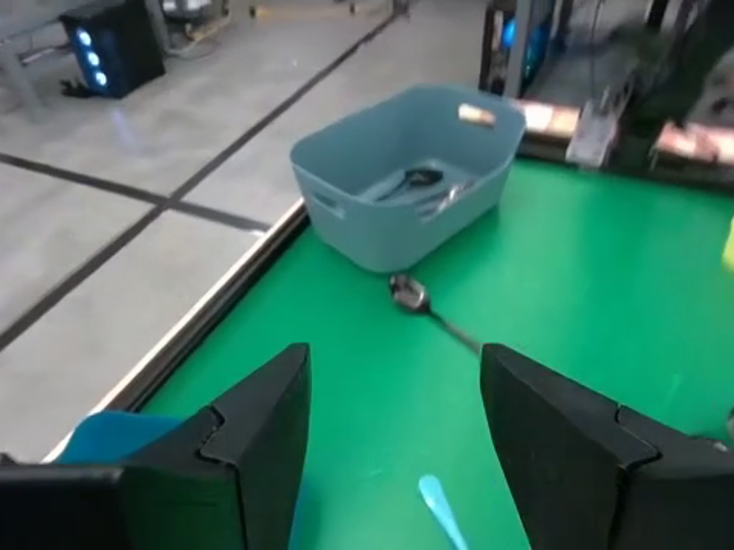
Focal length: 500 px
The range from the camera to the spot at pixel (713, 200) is 648 mm.
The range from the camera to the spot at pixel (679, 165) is 684 mm.
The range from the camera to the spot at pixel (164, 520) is 41 mm.
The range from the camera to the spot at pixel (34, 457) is 1316 mm.
